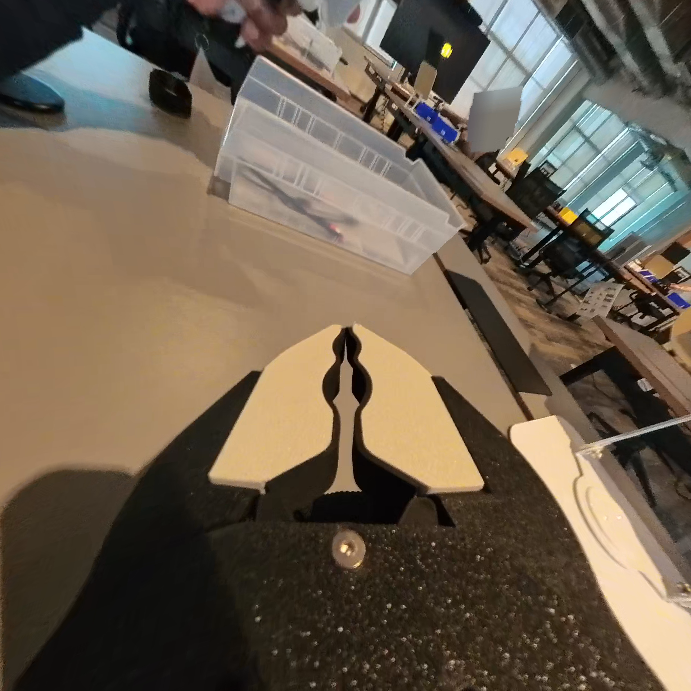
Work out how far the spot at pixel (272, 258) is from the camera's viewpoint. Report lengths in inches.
Around 12.0 in.
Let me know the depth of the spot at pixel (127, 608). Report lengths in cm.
Somewhere near 4.2 cm.
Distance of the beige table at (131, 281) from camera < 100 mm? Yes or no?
no
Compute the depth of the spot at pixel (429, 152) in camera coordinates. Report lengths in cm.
Roughly 258.6 cm.
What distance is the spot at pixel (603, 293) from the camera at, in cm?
336.3 cm, roughly.
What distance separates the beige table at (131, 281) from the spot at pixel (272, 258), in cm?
Close to 13.1 cm.
